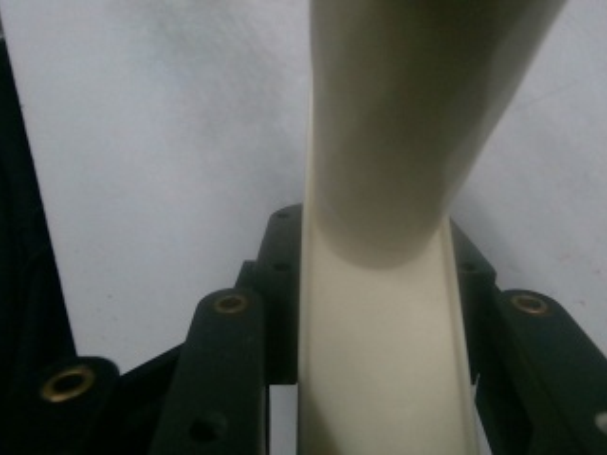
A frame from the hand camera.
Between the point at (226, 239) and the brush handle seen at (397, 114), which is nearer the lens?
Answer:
The brush handle seen at (397, 114)
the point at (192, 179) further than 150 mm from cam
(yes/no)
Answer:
Yes
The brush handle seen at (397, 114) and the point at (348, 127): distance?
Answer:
About 9 mm
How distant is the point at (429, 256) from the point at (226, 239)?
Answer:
About 114 mm
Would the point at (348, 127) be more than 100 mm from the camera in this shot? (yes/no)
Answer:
No
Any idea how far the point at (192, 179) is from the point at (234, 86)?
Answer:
About 55 mm
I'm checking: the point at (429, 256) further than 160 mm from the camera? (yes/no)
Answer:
No
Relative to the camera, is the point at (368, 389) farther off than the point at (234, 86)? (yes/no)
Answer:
No
